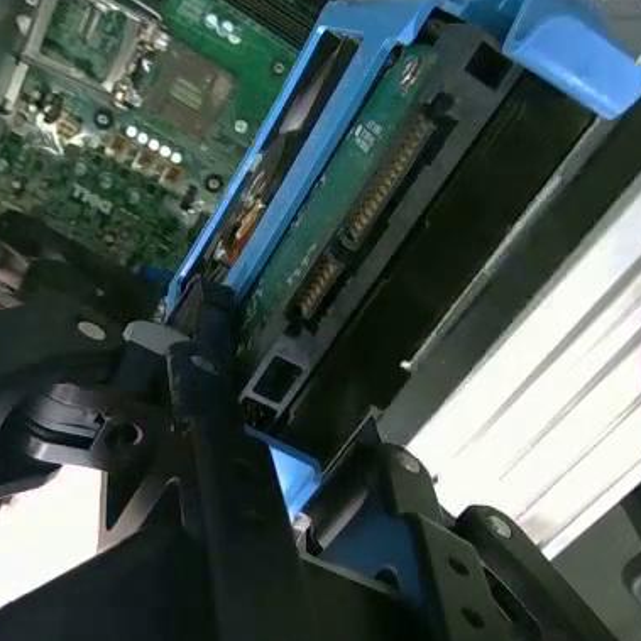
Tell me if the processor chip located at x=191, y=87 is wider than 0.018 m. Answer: yes
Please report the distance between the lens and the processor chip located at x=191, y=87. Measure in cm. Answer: about 38.1 cm
